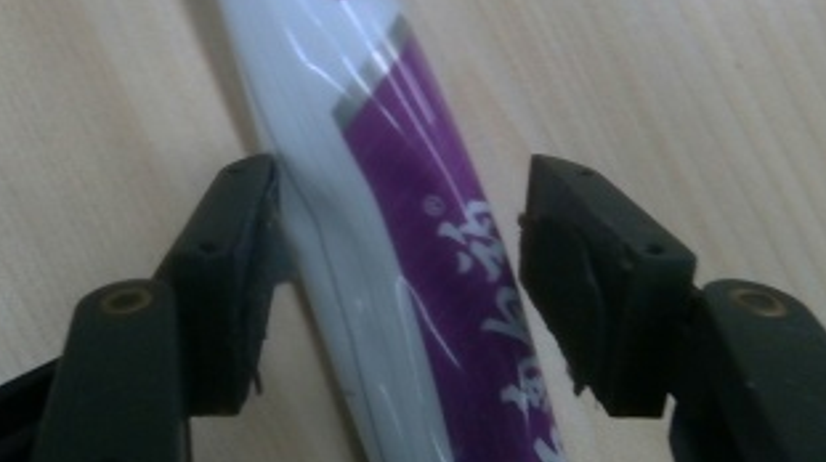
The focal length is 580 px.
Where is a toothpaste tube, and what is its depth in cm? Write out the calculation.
Position in the image: (391, 232)
Edge pixels: (284, 187), (455, 128)
Size in the image = sqrt((455 - 284)**2 + (187 - 128)**2) = 181 px
Physical size ~ 3.3 cm
Depth = focal length * physical size / size in the image = 580 * 3.3 / 181 = 10.6 cm
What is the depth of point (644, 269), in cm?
6.8
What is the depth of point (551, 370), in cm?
13.0
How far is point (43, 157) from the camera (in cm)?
11.4
